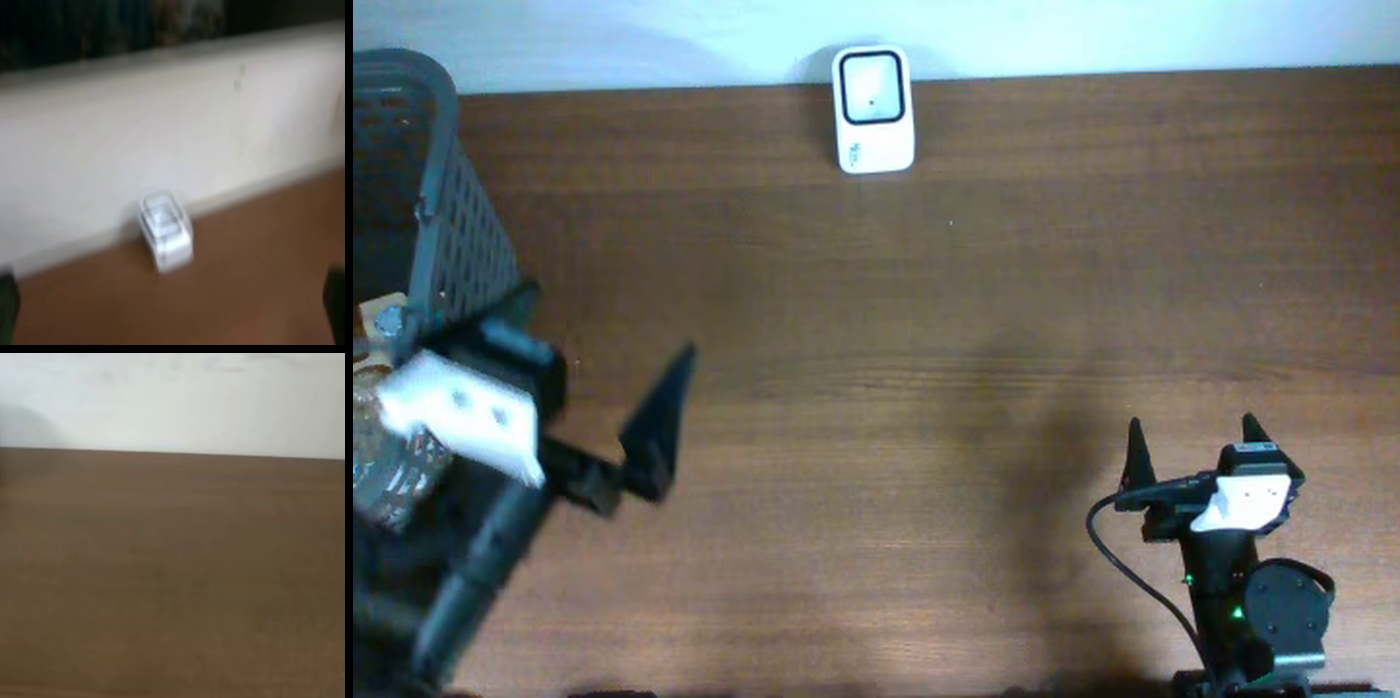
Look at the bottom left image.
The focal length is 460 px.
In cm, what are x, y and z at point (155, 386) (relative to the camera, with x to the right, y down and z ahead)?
(-2.2, -18.2, 59.0)

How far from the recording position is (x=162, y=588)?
0.385 meters

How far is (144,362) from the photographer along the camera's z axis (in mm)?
573

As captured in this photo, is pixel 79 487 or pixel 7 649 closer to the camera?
pixel 7 649

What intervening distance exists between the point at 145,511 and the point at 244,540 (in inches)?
4.45

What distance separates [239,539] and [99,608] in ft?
0.536

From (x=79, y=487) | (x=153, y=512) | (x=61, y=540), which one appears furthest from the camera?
(x=79, y=487)

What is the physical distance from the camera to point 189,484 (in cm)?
55.3

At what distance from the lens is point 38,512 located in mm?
486

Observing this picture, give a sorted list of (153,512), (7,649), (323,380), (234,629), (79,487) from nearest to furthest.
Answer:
1. (7,649)
2. (234,629)
3. (153,512)
4. (79,487)
5. (323,380)

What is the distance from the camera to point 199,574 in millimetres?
404

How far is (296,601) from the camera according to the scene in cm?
37.8

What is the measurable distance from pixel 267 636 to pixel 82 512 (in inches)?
9.50

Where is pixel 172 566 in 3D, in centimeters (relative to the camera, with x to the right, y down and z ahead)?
(0.0, 3.6, 41.3)

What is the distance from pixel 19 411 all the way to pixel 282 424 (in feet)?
1.171

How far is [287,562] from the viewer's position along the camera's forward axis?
0.425 metres

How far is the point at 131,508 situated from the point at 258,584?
0.172 metres

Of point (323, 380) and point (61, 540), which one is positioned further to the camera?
point (323, 380)

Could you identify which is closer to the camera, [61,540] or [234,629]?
[234,629]

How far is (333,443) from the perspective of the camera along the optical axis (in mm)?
632

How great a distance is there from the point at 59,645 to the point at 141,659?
0.197 ft

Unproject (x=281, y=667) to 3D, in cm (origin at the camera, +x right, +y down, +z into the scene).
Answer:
(7.5, 9.8, 31.8)

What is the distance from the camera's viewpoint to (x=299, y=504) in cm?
52.0
